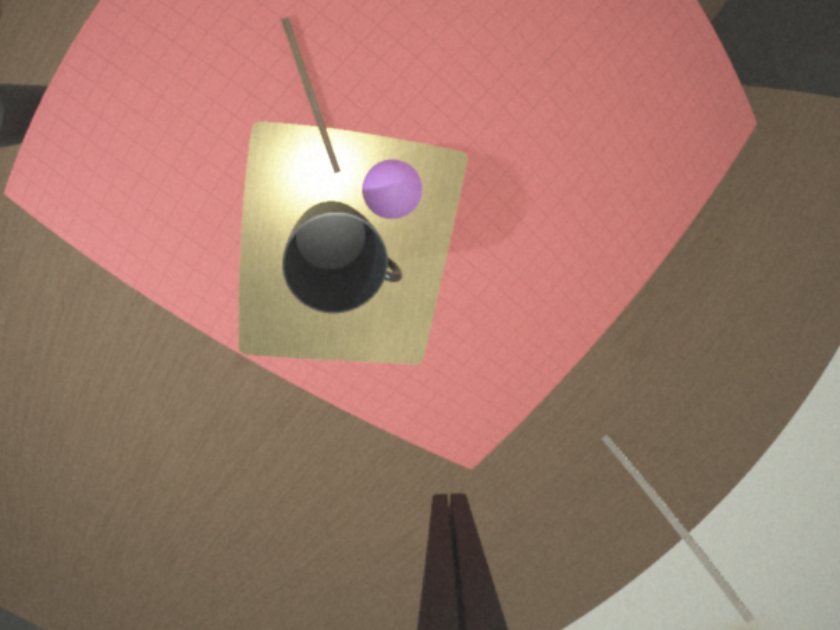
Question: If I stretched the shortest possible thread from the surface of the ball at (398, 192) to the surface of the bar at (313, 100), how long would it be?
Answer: about 2.9 cm

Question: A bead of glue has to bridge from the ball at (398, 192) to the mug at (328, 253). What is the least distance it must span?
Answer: about 0.9 cm

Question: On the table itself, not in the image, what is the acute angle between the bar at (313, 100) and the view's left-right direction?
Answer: about 74 deg

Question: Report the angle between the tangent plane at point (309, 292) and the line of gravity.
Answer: about 2 deg

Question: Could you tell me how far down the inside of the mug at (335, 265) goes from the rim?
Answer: about 10.7 cm

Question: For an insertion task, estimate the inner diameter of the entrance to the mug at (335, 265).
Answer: about 9.6 cm

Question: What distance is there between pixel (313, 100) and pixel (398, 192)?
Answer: about 14.4 cm

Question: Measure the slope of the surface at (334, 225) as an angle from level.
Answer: about 0 deg

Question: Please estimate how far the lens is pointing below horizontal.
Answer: about 60 deg

